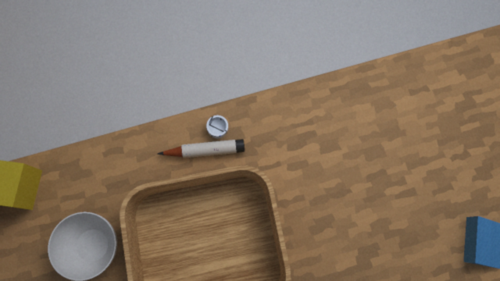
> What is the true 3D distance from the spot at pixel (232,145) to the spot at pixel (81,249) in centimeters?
24.5 cm
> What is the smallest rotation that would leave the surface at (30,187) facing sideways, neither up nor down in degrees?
0°
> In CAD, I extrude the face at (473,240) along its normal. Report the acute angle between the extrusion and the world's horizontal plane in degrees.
2°
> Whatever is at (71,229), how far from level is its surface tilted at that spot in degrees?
56°
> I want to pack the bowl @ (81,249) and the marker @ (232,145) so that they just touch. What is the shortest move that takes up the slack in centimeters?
11.0 cm
